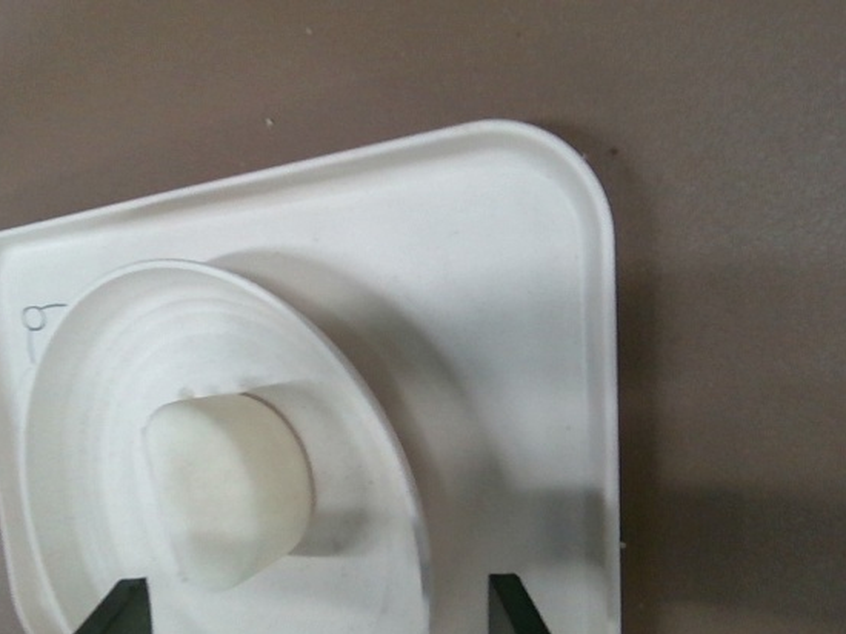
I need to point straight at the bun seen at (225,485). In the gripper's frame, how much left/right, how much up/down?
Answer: Left by 1.2 in; up by 0.9 in
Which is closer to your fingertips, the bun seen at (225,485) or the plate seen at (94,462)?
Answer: The bun
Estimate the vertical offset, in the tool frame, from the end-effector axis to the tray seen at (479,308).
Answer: Up by 3.0 in
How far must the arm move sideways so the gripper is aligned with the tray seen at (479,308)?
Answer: Right by 1.8 in
